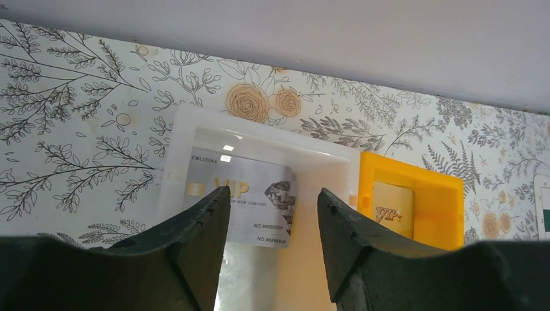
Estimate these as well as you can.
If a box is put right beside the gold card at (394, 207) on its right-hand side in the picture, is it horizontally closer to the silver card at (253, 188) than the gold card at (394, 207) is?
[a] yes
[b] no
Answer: b
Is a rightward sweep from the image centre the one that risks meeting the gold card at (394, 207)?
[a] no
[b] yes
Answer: b
